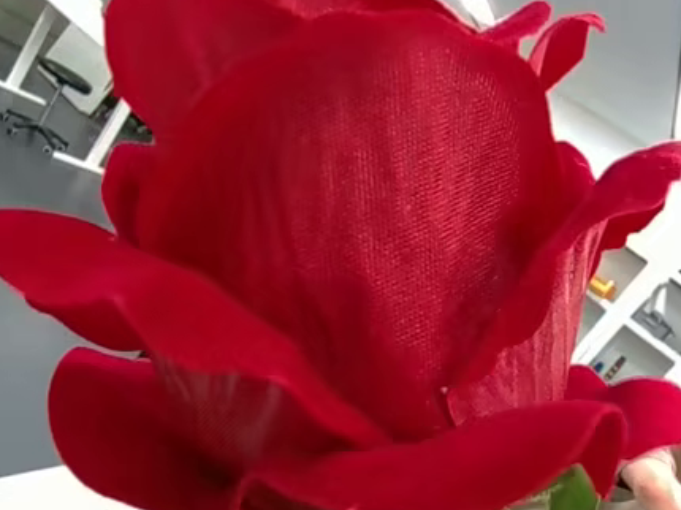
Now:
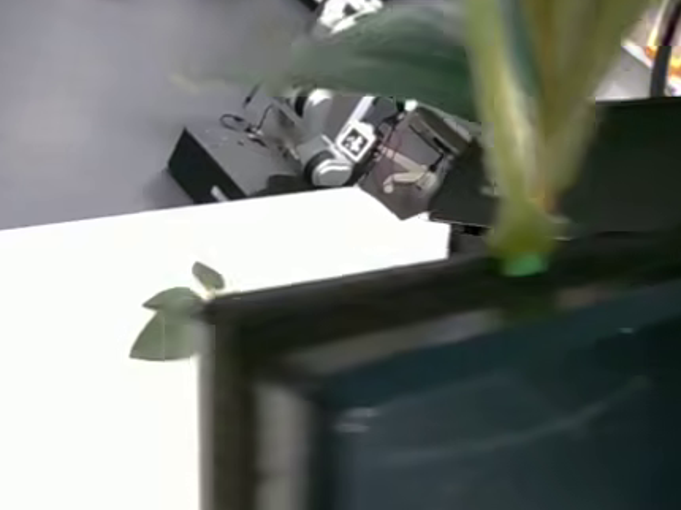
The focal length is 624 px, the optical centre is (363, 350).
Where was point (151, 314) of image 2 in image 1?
out of view
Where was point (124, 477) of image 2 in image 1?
out of view
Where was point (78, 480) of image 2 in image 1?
out of view
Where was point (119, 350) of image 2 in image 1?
out of view
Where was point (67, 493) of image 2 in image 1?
out of view
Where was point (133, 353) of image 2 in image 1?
out of view
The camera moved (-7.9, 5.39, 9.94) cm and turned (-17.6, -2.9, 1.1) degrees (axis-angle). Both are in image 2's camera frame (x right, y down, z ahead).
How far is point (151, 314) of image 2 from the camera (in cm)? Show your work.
In image 1: out of view, so can't triangulate
Depth ≈ 50.3 cm
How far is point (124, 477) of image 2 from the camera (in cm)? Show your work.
In image 1: out of view, so can't triangulate
Depth ≈ 38.5 cm
